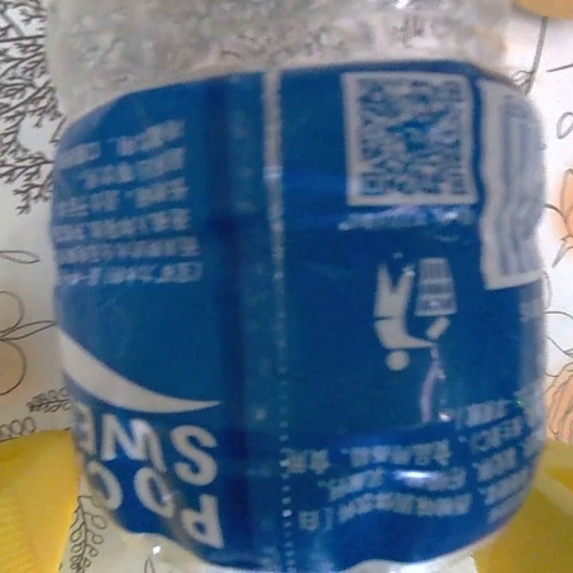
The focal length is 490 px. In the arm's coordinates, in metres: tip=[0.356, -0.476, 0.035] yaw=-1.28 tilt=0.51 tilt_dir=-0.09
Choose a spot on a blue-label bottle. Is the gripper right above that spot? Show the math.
Blue-label bottle: pixel (286, 308)
Spot straight below the gripper: (261, 450)
Offset right in the picture ≈ -0.007 m, after correcting for the viewing angle (in raw pixels, the point is right of the landing spot)
Offset up in the picture ≈ 0.030 m
Picture right, in the arm's axes = (cos(yaw), sin(yaw)) = (cos(-1.28), sin(-1.28)) = (0.287, -0.958)
Picture up, in the arm's axes = (-sin(yaw), cos(yaw)) = (0.958, 0.287)
Move = offset right · picture right + offset up · picture up = -0.007 · (0.287, -0.958) + 0.030 · (0.958, 0.287) = (0.027, 0.015) m
Target = tip + move = (0.356, -0.476) + (0.027, 0.015) = (0.383, -0.461) m
Distance to move = √(0.027² + 0.015²) = 0.031 m
Lined up (within 0.02 m)? 0.031 ≥ 0.02, so no
